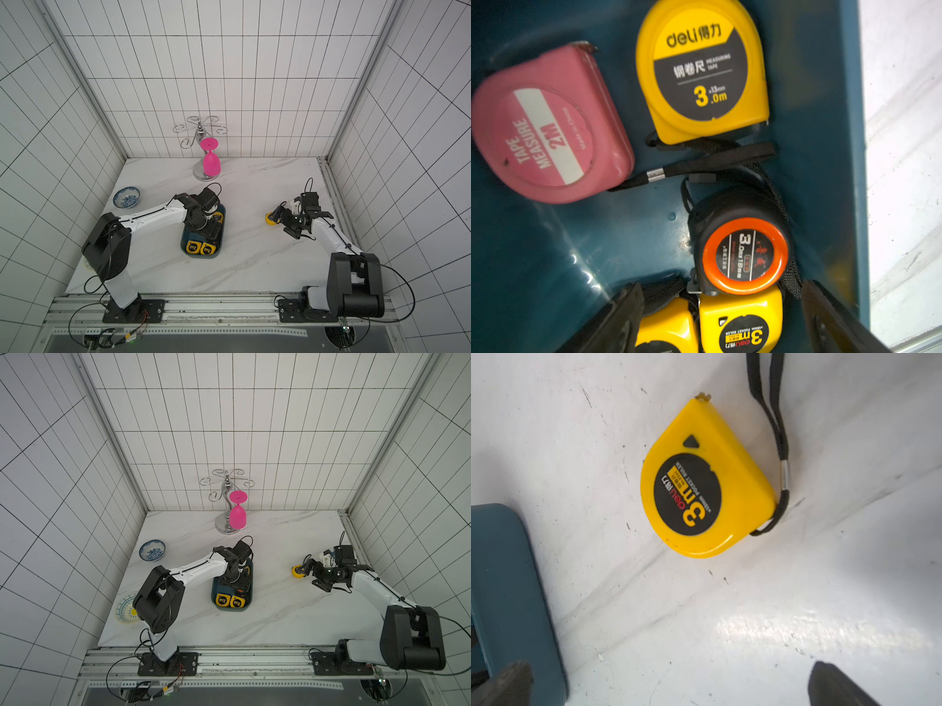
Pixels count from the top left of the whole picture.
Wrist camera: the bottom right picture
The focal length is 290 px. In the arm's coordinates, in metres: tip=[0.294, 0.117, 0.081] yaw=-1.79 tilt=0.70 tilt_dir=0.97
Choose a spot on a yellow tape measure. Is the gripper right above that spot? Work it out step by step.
Yellow tape measure: at (698, 486)
Where the gripper would land: (756, 594)
Gap right in the picture ≈ -0.019 m
Gap up in the picture ≈ 0.053 m
Picture right, in the arm's axes = (cos(yaw), sin(yaw)) = (cos(-1.79), sin(-1.79)) = (-0.217, -0.976)
Picture up, in the arm's axes = (-sin(yaw), cos(yaw)) = (0.976, -0.217)
Move = gap right * picture right + gap up * picture up = -0.019 * (-0.217, -0.976) + 0.053 * (0.976, -0.217) = (0.056, 0.007) m
Target = tip + move = (0.294, 0.117) + (0.056, 0.007) = (0.350, 0.124) m
Length of the move = sqrt(0.056^2 + 0.007^2) = 0.056 m
Lined up (within 0.02 m)? 0.056 >= 0.02, so no
